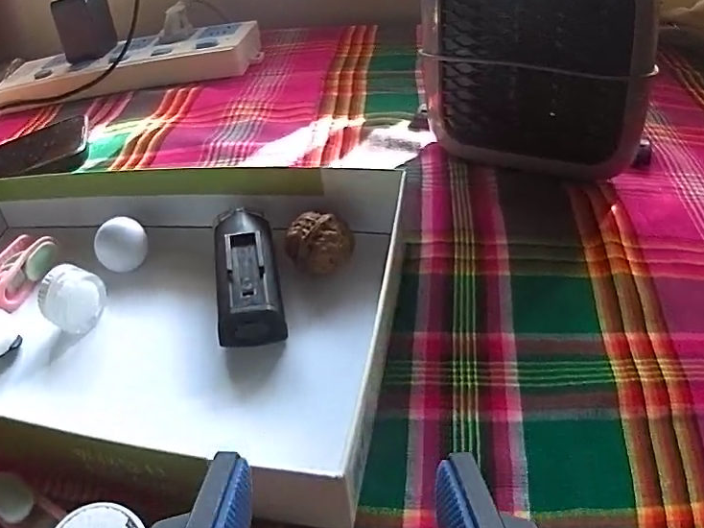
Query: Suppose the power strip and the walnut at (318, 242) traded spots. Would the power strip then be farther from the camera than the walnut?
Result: no
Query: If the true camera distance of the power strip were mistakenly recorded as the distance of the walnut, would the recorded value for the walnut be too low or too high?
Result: too high
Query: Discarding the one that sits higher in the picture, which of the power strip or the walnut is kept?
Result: the walnut
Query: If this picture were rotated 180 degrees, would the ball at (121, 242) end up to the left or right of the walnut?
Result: right
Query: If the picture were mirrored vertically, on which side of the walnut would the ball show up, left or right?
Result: left
